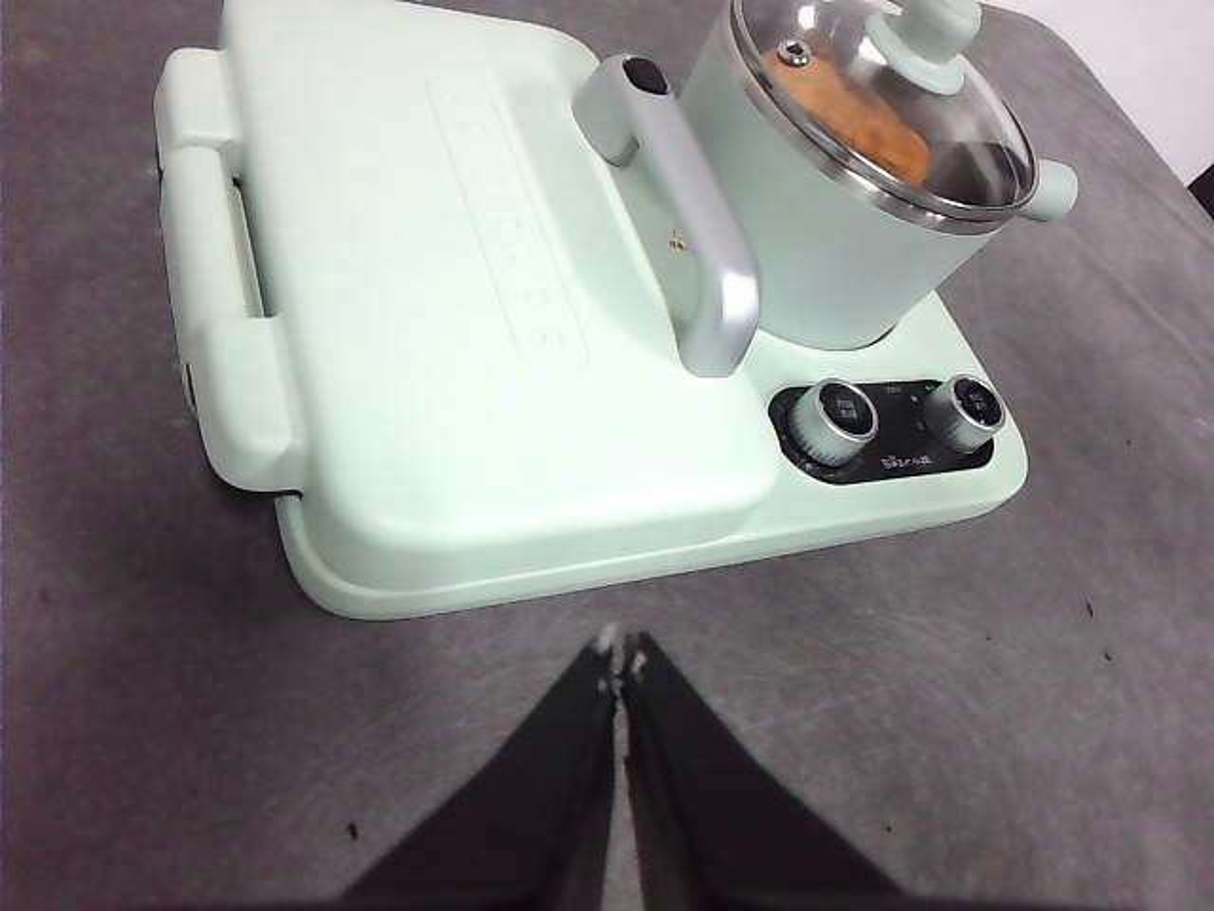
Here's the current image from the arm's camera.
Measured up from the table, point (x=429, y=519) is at 8.6 centimeters.
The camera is 30.2 centimeters above the table.
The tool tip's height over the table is 19.4 centimeters.
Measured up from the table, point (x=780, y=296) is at 7.7 centimeters.
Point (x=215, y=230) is 7.3 centimeters above the table.
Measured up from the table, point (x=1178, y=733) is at 0.0 centimeters.
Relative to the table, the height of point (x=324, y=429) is 8.5 centimeters.
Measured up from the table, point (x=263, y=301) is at 7.1 centimeters.
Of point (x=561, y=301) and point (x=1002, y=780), point (x=1002, y=780) is lower.
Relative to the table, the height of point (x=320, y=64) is 8.8 centimeters.
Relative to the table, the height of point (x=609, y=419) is 8.9 centimeters.
